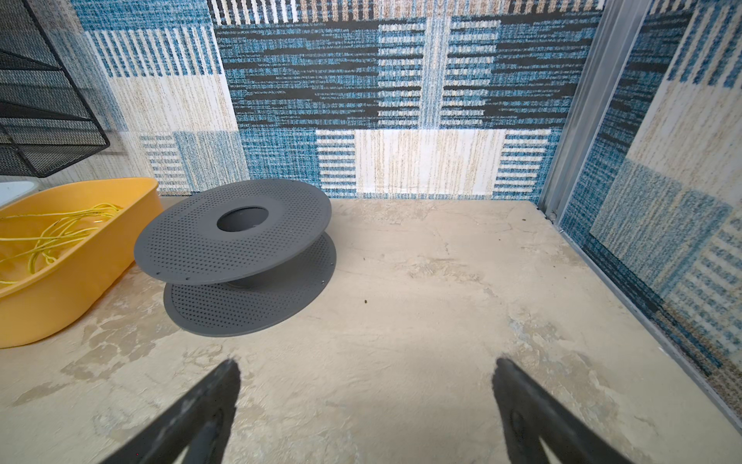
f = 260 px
<question>To close the horizontal gap between the grey perforated spool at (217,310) and the gripper by moving only the gripper, should it be shifted right or left?</question>
<answer>Left</answer>
<question>If someone viewed this photo upside down, would the top flange look lower than the grey perforated spool to them?</question>
<answer>Yes</answer>
<question>After a quarter turn clockwise of the image, which of the top flange or the grey perforated spool lies closer to the right edge?</question>
<answer>The top flange</answer>
<question>Do you agree or disagree: the gripper isn't to the right of the top flange in the wrist camera image.</question>
<answer>Disagree</answer>
